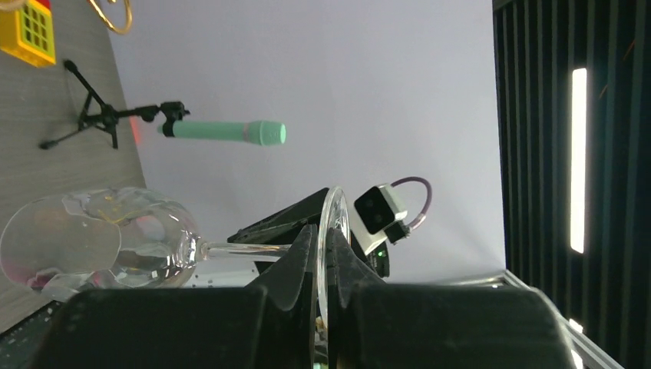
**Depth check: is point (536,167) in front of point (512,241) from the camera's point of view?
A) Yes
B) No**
A

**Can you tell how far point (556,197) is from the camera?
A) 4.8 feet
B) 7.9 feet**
B

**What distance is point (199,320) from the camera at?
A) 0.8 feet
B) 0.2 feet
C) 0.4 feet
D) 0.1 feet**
D

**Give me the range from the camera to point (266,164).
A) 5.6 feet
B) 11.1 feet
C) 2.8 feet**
C

